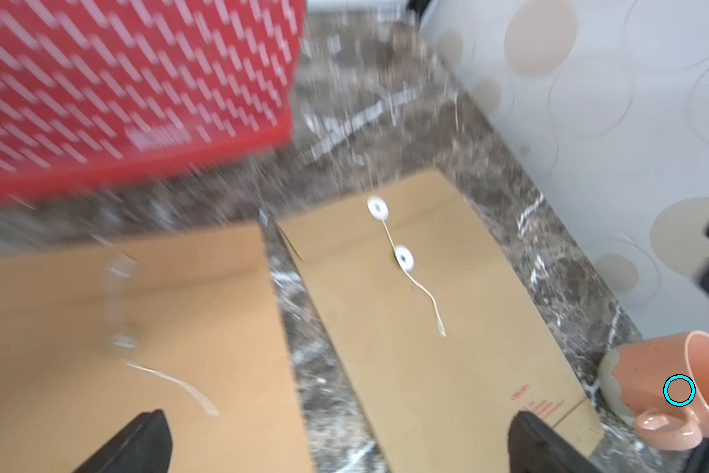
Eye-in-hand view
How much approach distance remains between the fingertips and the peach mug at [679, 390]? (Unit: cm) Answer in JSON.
{"result_cm": 16.4}
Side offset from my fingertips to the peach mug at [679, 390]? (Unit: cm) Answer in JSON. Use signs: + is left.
{"left_cm": -32.4}
